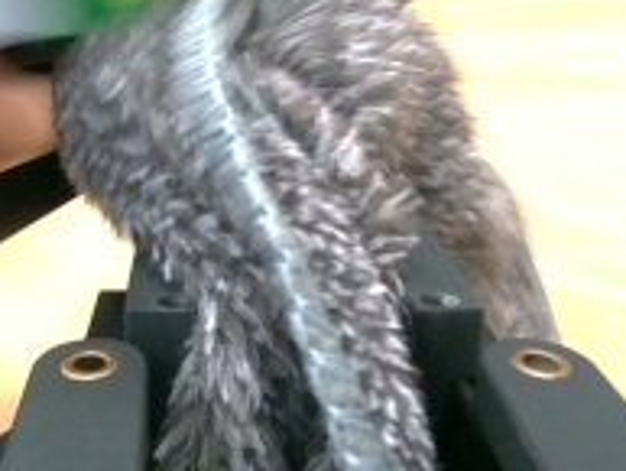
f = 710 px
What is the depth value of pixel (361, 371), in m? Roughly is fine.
0.07 metres
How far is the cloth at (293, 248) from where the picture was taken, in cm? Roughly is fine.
8 centimetres
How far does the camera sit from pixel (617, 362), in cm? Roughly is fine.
23 centimetres
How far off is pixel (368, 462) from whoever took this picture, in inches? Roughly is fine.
3 inches
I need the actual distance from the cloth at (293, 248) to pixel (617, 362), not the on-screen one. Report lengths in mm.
180 millimetres
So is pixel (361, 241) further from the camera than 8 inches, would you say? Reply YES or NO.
NO
